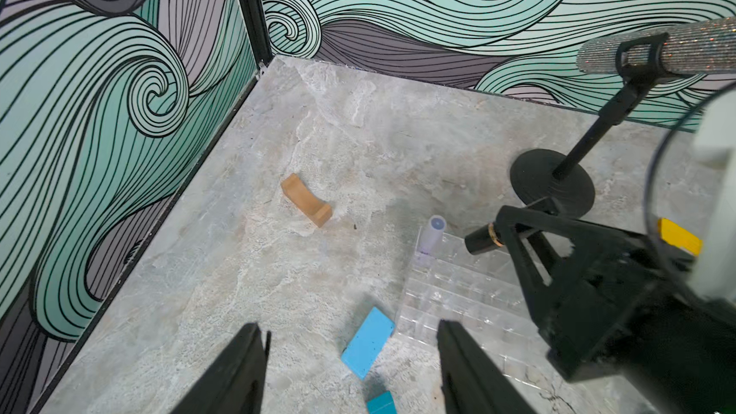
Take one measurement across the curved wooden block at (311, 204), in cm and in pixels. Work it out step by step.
True size ~ 8.1 cm
Edge pixels: (285, 179), (327, 219)
Apparent size = sqrt((327 - 285)**2 + (219 - 179)**2) = 58 px
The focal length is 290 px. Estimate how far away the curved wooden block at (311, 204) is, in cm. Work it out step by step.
Depth = focal length * true size / apparent size = 290 * 8.1 / 58 = 40.5 cm
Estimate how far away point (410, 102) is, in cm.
52.3
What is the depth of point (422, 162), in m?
0.449
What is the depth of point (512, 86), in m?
0.547
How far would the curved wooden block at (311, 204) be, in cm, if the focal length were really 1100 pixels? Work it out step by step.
Depth = focal length * true size / apparent size = 1100 * 8.1 / 58 = 153.6 cm
